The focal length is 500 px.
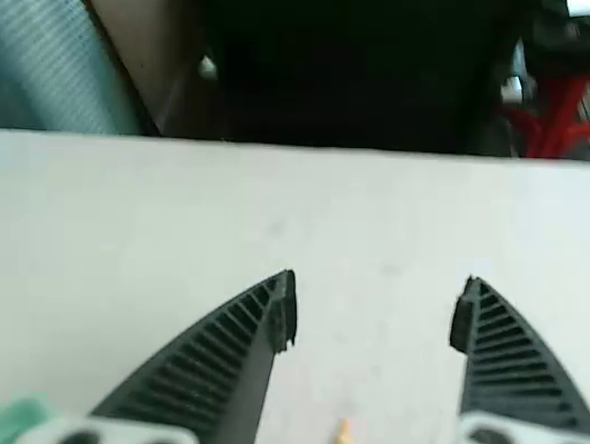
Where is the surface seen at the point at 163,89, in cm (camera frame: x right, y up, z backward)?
(-33.8, 34.2, -130.8)

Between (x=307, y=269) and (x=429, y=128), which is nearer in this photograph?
(x=307, y=269)

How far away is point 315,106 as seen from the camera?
0.72 metres

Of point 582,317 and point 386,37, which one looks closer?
point 582,317

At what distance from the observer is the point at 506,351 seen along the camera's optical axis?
0.10m

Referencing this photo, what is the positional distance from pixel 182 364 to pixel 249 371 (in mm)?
14

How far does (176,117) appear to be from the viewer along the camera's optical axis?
1370mm

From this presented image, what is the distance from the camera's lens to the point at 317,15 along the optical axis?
56.8cm

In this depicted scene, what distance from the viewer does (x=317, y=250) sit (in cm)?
43.9

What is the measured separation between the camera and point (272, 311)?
12.4 centimetres

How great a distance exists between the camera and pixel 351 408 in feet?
1.14

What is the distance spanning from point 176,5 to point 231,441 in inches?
57.35

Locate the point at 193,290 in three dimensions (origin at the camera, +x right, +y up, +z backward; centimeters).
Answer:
(-8.4, -5.7, -42.4)

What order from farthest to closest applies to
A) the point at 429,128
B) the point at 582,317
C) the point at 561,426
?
1. the point at 429,128
2. the point at 582,317
3. the point at 561,426

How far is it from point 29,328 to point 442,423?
1.062 ft

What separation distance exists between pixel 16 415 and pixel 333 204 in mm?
298

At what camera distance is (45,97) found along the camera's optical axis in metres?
1.09

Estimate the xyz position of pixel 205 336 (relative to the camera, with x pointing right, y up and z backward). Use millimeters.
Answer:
(-19, -24, -107)

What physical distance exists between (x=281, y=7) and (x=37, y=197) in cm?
33.0

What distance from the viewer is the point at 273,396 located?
0.36 m

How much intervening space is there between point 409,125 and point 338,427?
501 millimetres

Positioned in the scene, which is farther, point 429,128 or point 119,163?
point 429,128

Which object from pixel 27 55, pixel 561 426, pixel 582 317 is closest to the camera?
pixel 561 426
